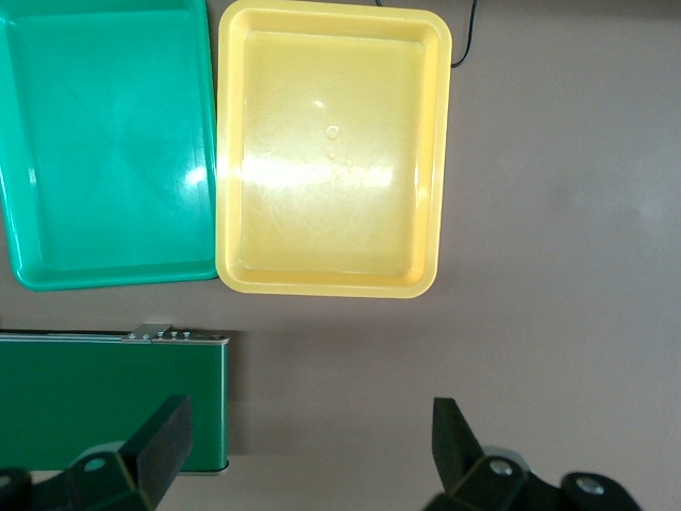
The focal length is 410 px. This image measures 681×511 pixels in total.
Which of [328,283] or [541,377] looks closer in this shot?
[328,283]

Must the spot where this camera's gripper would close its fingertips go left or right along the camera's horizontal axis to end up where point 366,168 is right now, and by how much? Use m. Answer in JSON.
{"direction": "right", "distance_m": 0.040}

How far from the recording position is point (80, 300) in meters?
0.51

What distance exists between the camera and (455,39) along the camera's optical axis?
19.61 inches

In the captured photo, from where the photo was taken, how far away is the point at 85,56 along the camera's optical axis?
1.569 ft

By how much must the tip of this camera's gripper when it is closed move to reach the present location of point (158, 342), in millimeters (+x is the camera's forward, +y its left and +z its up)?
(287, 193, -34)

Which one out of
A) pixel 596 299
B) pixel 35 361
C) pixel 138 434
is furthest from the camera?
pixel 596 299

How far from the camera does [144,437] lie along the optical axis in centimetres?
12.0

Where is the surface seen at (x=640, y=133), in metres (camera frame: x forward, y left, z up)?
(0.522, -0.380, 0.159)

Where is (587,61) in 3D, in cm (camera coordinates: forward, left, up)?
(50.9, -30.5, 24.5)

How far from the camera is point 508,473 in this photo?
0.10 meters

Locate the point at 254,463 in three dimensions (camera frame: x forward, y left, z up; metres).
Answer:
(0.545, 0.118, -0.275)

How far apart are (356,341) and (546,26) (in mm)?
458

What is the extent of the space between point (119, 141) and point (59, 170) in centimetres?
8.2

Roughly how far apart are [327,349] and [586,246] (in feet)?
1.20

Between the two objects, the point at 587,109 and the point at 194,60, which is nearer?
the point at 194,60

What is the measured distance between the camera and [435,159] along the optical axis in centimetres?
48.7

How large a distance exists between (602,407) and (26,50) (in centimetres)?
85.5

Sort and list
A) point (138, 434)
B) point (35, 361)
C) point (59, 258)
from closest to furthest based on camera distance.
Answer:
point (138, 434) < point (35, 361) < point (59, 258)

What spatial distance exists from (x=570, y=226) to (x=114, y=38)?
606 millimetres

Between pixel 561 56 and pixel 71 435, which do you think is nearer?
pixel 71 435

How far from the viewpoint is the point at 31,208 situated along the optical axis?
1.614 ft

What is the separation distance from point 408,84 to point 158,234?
35.7 cm

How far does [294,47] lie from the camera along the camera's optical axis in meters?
0.49

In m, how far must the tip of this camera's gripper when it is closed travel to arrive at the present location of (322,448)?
0.43

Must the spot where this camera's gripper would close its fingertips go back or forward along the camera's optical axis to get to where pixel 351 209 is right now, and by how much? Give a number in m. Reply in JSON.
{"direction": "forward", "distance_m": 0.349}

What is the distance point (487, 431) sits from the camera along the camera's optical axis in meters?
0.56
